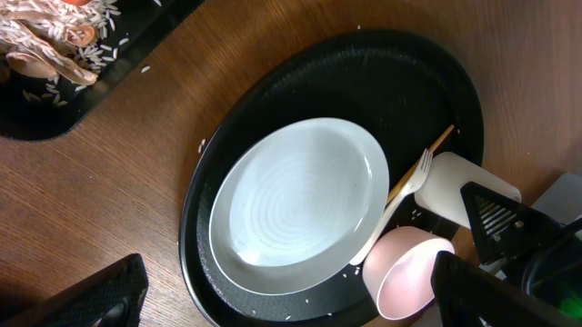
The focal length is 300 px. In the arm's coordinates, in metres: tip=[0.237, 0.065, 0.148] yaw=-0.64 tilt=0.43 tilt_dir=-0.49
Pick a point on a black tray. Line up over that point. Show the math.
Black tray: pixel (376, 78)
Going straight down, the gripper lands at: (211, 141)
Gap right in the picture ≈ 0.158 m
Gap up in the picture ≈ 0.036 m
Picture right, in the arm's axes = (cos(yaw), sin(yaw)) = (cos(-0.64), sin(-0.64)) = (0.802, -0.597)
Picture up, in the arm's axes = (-sin(yaw), cos(yaw)) = (0.597, 0.802)
Move = gap right × picture right + gap up × picture up = 0.158 × (0.802, -0.597) + 0.036 × (0.597, 0.802) = (0.148, -0.065) m
New position = tip + move = (0.237, 0.065) + (0.148, -0.065) = (0.385, 0.000) m
Length of the move = √(0.148² + (-0.065)²) = 0.162 m
Already lined up (within 0.02 m)? 0.162 ≥ 0.02, so no
